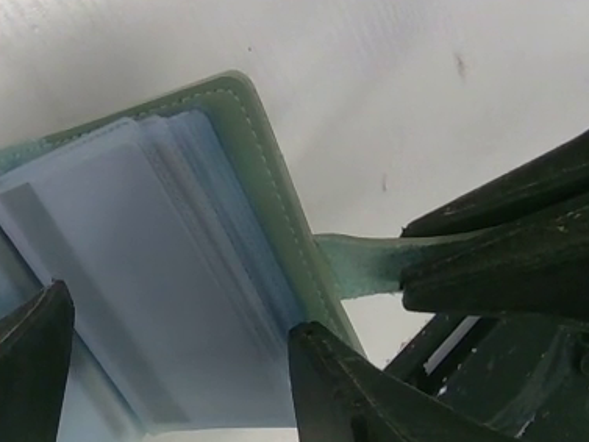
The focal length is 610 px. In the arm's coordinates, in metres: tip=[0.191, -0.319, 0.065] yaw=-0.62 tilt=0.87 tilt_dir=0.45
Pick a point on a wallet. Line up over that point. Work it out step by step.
Wallet: at (161, 205)
Spot straight below the gripper: (156, 324)
Gap right in the picture ≈ -0.005 m
Gap up in the picture ≈ 0.032 m
Picture right, in the arm's axes = (cos(yaw), sin(yaw)) = (cos(-0.62), sin(-0.62)) = (0.814, -0.581)
Picture up, in the arm's axes = (-sin(yaw), cos(yaw)) = (0.581, 0.814)
Move = gap right · picture right + gap up · picture up = -0.005 · (0.814, -0.581) + 0.032 · (0.581, 0.814) = (0.015, 0.029) m
New position = tip + move = (0.191, -0.319) + (0.015, 0.029) = (0.206, -0.290) m
Length of the move = √(0.015² + 0.029²) = 0.033 m
Lined up before moving (within 0.02 m)? 0.033 ≥ 0.02, so no
